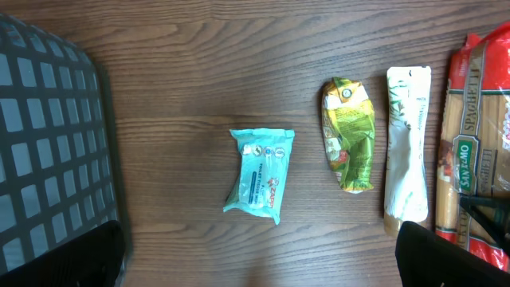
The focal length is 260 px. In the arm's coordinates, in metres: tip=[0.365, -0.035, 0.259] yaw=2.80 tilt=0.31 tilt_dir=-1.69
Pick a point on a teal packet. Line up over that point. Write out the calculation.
Teal packet: at (264, 143)
Going straight down, the gripper lands at: (268, 141)
Error right in the picture ≈ -0.004 m
Error up in the picture ≈ -0.003 m
Picture right, in the arm's axes = (cos(yaw), sin(yaw)) = (cos(2.80), sin(2.80)) = (-0.942, 0.335)
Picture up, in the arm's axes = (-sin(yaw), cos(yaw)) = (-0.335, -0.942)
Move = error right * picture right + error up * picture up = -0.004 * (-0.942, 0.335) + (-0.003) * (-0.335, -0.942) = (0.005, 0.001) m
Goal = tip + move = (0.365, -0.035) + (0.005, 0.001) = (0.370, -0.034) m
Length of the move = sqrt(0.005^2 + 0.001^2) = 0.005 m
Lined up already (within 0.02 m)? 0.005 < 0.02, so yes
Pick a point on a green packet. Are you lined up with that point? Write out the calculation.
Green packet: at (347, 108)
Going straight down, the gripper lands at: (268, 141)
Error right in the picture ≈ 0.090 m
Error up in the picture ≈ 0.045 m
Picture right, in the arm's axes = (cos(yaw), sin(yaw)) = (cos(2.80), sin(2.80)) = (-0.942, 0.335)
Picture up, in the arm's axes = (-sin(yaw), cos(yaw)) = (-0.335, -0.942)
Move = error right * picture right + error up * picture up = 0.090 * (-0.942, 0.335) + 0.045 * (-0.335, -0.942) = (-0.100, -0.012) m
Goal = tip + move = (0.365, -0.035) + (-0.100, -0.012) = (0.265, -0.047) m
Length of the move = sqrt((-0.100)^2 + (-0.012)^2) = 0.101 m
Lined up (within 0.02 m)? 0.101 >= 0.02, so no
